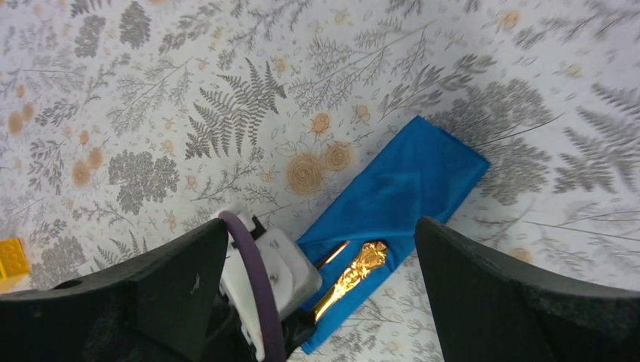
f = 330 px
How far must you still advance to be level with the blue napkin at (416, 181)?
Answer:
10.3 cm.
How far ahead of the fingertips is the golden utensil at (370, 259), measured along the gripper's pointing direction?
Answer:
6.0 cm.
how far left-right is the golden utensil at (370, 259) relative to the hand
Answer:
Right: 4.5 cm.
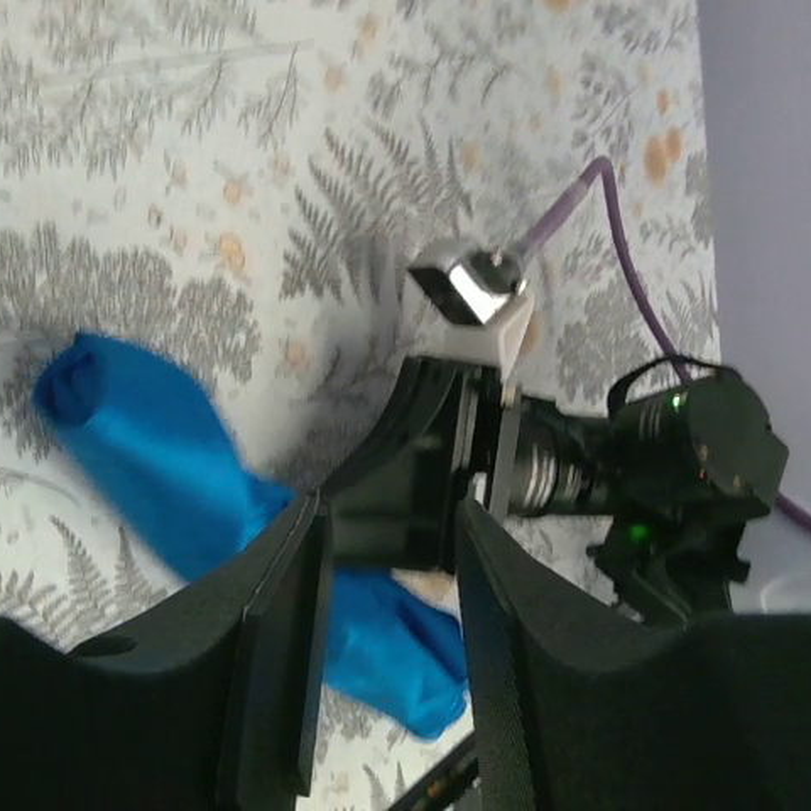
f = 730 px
How far must you still advance to be level with the blue napkin at (129, 413)?
Answer:
8.3 cm.
how far left-right is the blue napkin at (129, 413) relative to the hand
Answer:
Left: 9.3 cm.
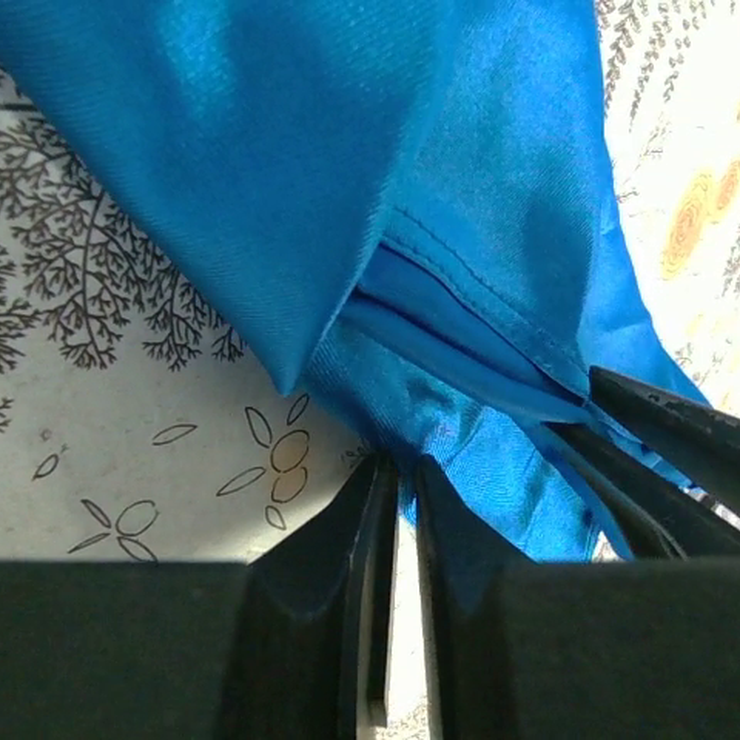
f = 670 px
how far left-right is the cloth at (346, 147) relative to the hand
Answer:
Left: 0.6 cm.
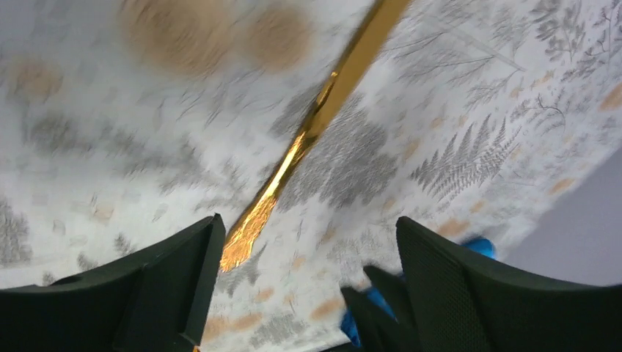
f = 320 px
how far left-right is the golden utensil at (383, 16) relative to the hand
Answer:
Right: 3.7 cm.
